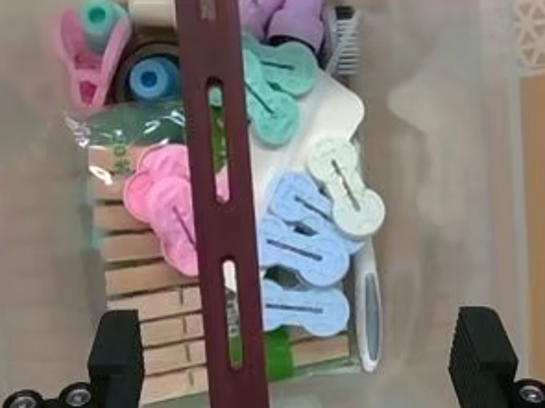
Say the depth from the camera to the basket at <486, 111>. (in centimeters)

23.4 cm.

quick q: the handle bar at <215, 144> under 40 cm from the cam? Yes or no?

Yes.

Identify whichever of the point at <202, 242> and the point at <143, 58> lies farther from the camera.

The point at <143, 58>.

